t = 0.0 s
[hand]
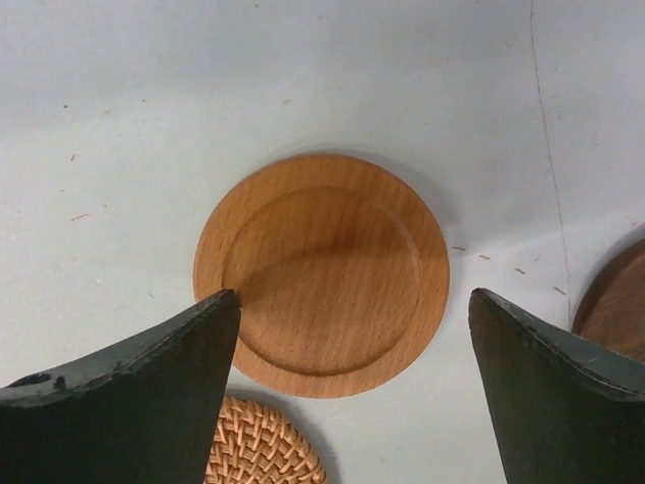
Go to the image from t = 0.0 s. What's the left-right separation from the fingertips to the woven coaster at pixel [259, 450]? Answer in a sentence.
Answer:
Taken left-right from the claw, the woven coaster at pixel [259, 450] is located 1.4 inches to the left.
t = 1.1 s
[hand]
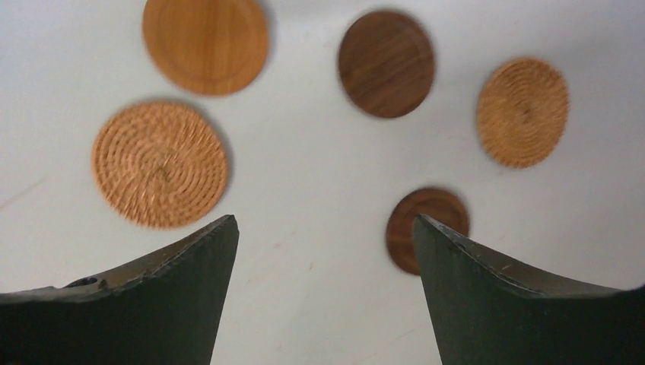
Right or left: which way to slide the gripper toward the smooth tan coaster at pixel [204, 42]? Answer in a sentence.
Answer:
Horizontally, the smooth tan coaster at pixel [204, 42] is offset from the gripper to the left.
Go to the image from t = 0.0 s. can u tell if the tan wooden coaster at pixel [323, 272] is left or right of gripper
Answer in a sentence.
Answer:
Compared with the jaws, the tan wooden coaster at pixel [323, 272] is off to the left.
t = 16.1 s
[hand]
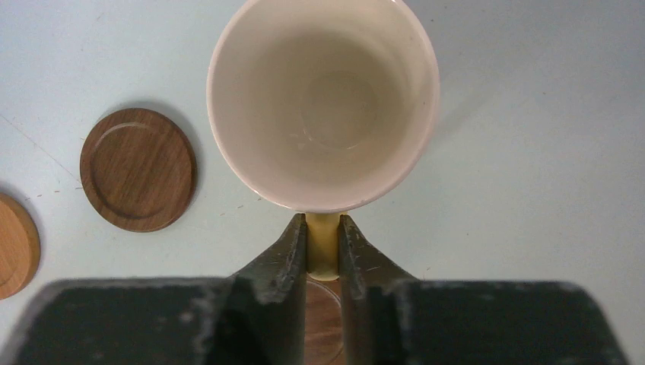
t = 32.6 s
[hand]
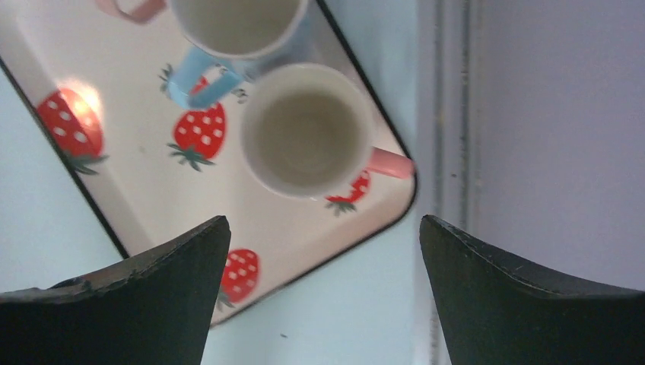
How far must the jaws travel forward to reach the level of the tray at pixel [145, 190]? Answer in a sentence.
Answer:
The remaining forward travel before the fingers are even with the tray at pixel [145, 190] is 4.0 inches.
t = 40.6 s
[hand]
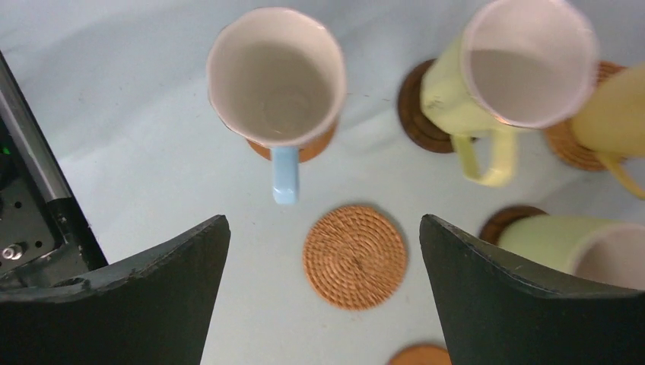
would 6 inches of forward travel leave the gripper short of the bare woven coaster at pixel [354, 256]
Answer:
no
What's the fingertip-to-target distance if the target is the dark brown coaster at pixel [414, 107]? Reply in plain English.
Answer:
Straight-line range from the fingertips to the dark brown coaster at pixel [414, 107]: 7.8 inches.
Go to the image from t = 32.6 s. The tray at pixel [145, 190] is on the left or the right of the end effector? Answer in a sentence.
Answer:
To reach the tray at pixel [145, 190], the hand has to go left.
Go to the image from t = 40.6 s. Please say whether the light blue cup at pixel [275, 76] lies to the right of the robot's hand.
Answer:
no
